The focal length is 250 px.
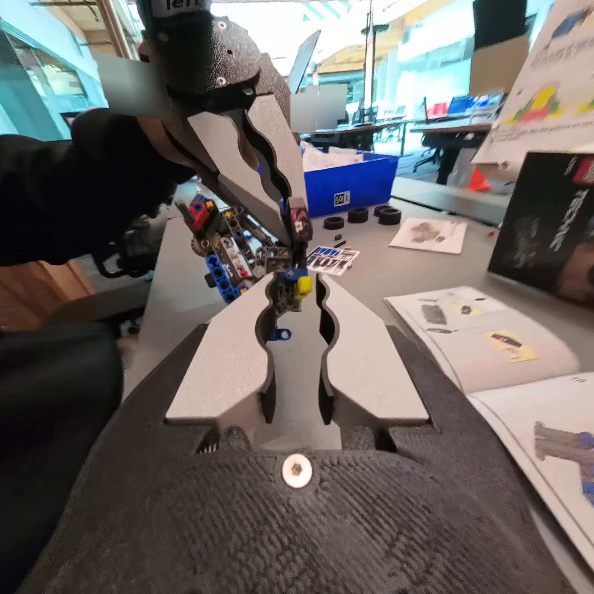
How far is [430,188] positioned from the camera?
27.48 inches

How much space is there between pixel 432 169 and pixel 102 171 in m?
5.05

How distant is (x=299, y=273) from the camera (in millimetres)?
153

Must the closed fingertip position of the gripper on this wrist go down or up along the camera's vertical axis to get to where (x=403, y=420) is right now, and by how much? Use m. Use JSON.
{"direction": "down", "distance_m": 0.046}

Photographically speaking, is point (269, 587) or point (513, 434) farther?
point (513, 434)

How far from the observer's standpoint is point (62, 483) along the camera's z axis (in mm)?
173

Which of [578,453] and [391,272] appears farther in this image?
[391,272]

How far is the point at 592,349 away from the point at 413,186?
648 millimetres

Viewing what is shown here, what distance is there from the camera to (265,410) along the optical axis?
0.250 ft

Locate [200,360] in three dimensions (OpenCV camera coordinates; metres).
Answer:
(-0.030, 0.020, 0.079)

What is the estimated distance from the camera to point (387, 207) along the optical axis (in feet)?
1.80

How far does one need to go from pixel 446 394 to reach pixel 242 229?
14.9cm

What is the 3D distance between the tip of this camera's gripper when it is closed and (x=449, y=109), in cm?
658.9

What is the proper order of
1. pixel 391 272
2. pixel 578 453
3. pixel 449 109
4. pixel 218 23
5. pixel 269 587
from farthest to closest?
pixel 449 109, pixel 391 272, pixel 218 23, pixel 578 453, pixel 269 587

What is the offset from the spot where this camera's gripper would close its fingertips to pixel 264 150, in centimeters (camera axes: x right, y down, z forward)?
(-2.4, -9.0, 2.5)

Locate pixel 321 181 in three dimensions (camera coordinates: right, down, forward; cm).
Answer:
(5.4, -25.4, 54.7)

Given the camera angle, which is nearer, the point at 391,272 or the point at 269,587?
the point at 269,587

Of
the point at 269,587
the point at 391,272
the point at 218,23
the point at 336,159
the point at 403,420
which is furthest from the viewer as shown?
the point at 336,159

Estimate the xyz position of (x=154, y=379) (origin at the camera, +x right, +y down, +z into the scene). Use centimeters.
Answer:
(-4.1, 2.4, 7.2)

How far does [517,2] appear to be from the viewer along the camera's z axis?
1.23 metres

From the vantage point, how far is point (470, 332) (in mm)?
227

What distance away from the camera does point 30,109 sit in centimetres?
354.5

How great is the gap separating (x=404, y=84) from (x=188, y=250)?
6520 mm

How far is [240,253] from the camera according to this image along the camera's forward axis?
0.522ft

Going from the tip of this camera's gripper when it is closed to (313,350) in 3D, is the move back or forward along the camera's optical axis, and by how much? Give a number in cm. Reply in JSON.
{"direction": "forward", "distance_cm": 9.7}

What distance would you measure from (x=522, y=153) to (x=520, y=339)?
308 millimetres

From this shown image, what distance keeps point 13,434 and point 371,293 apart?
0.34 m
